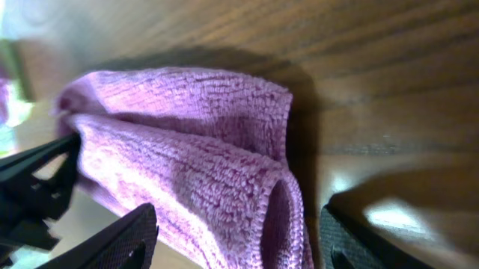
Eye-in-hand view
my fingertips and the purple cloth located at [180, 127]: how far apart? Give it in centimeters. Round it. -> 6 cm
